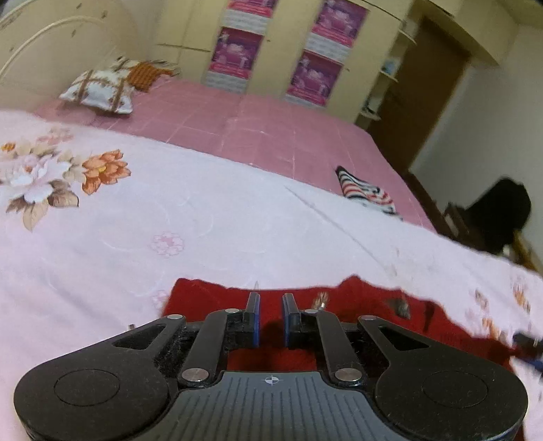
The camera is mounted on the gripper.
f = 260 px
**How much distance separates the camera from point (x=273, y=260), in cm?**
The estimated depth of point (x=273, y=260) from the camera is 24.7cm.

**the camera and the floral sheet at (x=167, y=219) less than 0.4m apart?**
Yep

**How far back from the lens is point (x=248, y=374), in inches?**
The distance between the lens and point (x=248, y=374) is 2.3in.

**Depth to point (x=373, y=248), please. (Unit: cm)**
From where the picture was taken, point (x=373, y=248) is about 31.3cm away.

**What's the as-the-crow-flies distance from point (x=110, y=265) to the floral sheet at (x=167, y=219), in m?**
The direct distance between point (x=110, y=265) and the floral sheet at (x=167, y=219) works out to 0.076m.

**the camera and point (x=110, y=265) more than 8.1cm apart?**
Yep

